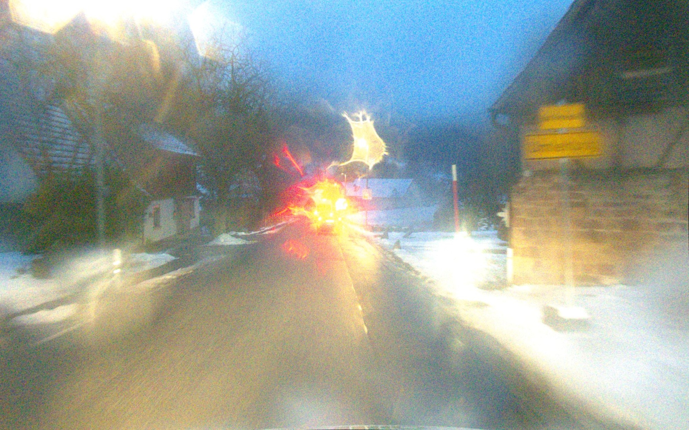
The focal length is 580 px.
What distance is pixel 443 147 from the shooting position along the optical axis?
11.4 metres

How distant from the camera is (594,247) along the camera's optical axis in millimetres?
11700

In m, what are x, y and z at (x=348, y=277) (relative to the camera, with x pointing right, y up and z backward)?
(-0.04, -1.51, -13.99)

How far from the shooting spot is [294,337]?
288 inches

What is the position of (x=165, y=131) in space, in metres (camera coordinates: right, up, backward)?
(-4.67, 1.93, -14.63)

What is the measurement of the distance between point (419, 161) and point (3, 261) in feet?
52.1

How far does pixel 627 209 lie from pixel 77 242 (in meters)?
15.8

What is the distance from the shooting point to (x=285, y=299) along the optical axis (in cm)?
1032

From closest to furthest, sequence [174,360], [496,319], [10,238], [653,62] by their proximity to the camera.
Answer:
[174,360] < [496,319] < [653,62] < [10,238]

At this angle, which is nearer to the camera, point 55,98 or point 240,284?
point 240,284

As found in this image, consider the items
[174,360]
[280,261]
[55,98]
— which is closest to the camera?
[174,360]

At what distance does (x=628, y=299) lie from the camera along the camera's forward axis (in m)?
9.79

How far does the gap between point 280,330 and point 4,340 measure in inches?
158

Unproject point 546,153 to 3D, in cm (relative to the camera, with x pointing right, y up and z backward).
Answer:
(258, 73, -761)

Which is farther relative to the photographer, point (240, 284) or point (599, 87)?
point (240, 284)

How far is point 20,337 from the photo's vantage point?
8795mm

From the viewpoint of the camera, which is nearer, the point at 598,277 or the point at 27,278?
the point at 598,277

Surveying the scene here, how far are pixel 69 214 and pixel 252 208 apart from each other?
35.6 m

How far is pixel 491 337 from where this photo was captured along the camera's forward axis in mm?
7650

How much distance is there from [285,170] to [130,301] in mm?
58800

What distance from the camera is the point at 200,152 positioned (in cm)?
2483

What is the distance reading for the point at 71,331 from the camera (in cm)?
880

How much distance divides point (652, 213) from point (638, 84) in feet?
7.72
